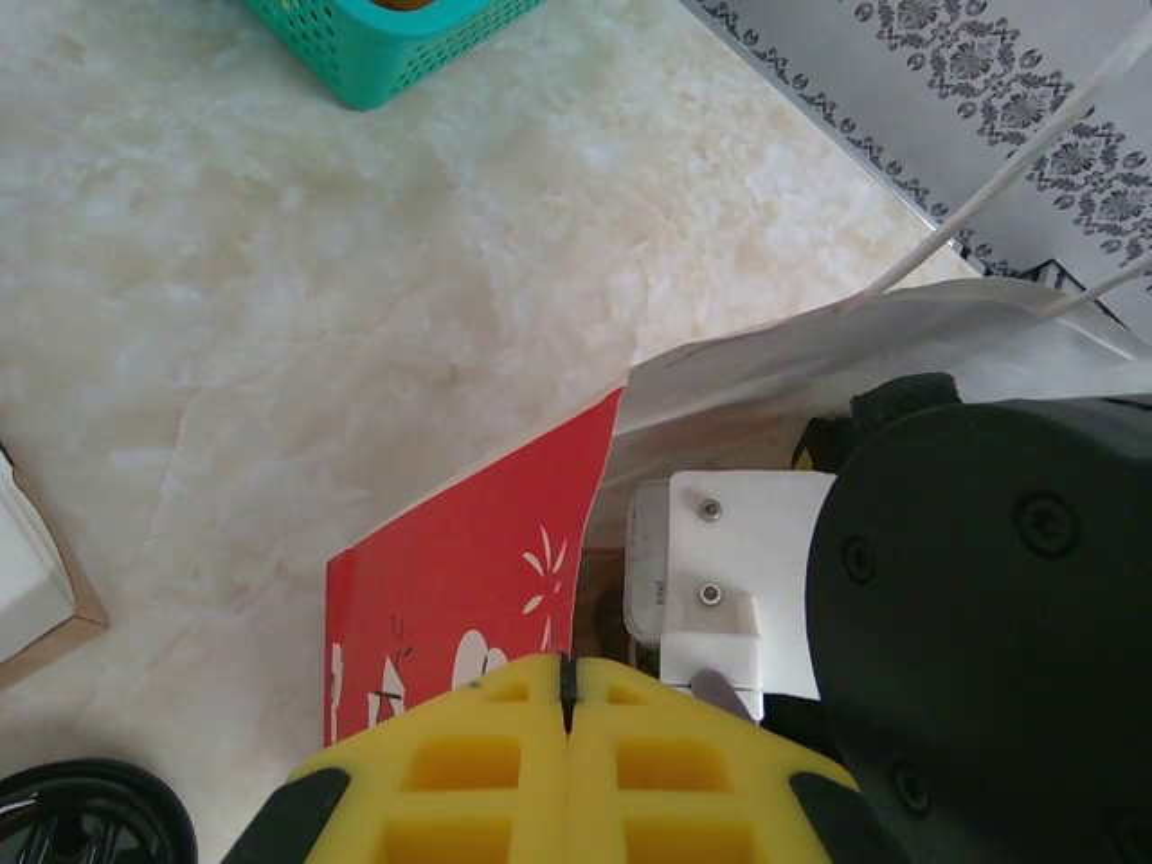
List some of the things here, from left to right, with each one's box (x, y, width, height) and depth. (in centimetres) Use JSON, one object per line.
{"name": "black round object", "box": [0, 760, 198, 104], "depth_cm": 25.9}
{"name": "white cardboard box", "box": [0, 452, 106, 236], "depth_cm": 25.7}
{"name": "black round object", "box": [806, 398, 346, 466], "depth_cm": 7.2}

